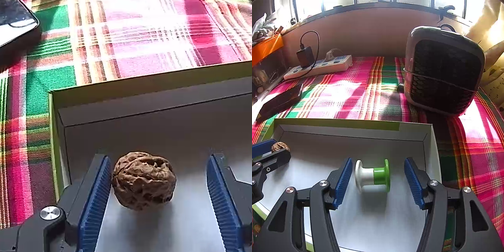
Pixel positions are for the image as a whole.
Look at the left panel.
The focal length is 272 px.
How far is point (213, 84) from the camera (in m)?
0.164
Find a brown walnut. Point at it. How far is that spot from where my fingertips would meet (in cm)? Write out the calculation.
Where the fingertips would meet: at (157, 162), depth ~ 13.1 cm
Brown walnut: at (143, 180), depth ~ 11.5 cm
Forward = object depth - fingertip depth = 11.5 - 13.1 = -1.6 cm
Right of the fingertips ~ -0.6 cm
Down from the fingertips ~ 0.4 cm
Straight-line distance = sqrt(forward**2 + right**2 + down**2) = sqrt((-1.6)**2 + (-0.6)**2 + 0.4**2) = 1.8 cm
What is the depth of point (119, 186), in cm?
11.8
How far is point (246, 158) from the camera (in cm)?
15.6
